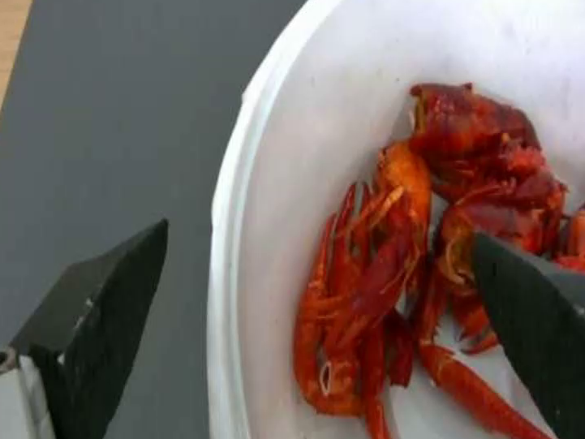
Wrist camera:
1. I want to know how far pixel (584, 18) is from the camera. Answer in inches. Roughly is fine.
6 inches.
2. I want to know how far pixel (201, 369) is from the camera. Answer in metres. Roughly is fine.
0.18 metres.
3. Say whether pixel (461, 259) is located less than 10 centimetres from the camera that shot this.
No.
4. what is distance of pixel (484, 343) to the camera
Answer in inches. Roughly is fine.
7 inches.
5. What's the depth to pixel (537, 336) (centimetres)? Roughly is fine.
10 centimetres.
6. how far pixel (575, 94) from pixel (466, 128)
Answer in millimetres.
51 millimetres.
